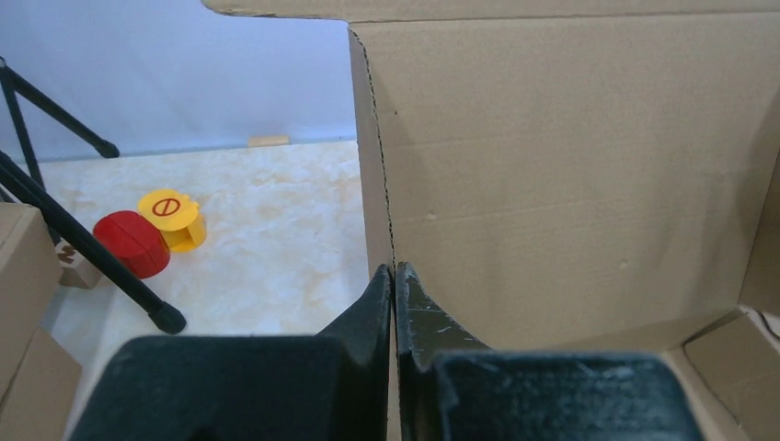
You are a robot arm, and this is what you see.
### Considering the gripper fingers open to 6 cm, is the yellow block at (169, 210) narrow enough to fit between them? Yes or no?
yes

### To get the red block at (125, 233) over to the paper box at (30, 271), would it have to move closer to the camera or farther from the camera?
closer

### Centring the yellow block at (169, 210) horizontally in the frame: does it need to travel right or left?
right

